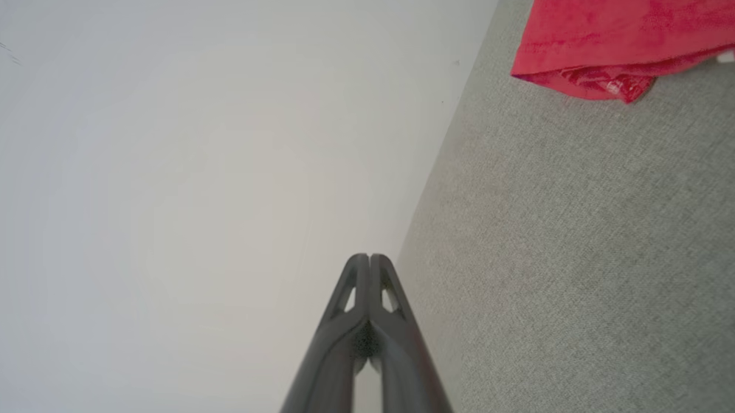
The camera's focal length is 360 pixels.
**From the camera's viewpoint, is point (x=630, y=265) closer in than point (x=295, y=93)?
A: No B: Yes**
B: Yes

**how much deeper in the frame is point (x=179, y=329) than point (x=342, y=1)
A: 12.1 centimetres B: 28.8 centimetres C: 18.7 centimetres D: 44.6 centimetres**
C: 18.7 centimetres

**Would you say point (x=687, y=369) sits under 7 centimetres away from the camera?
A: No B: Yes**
A: No

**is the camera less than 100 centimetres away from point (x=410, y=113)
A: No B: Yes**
B: Yes

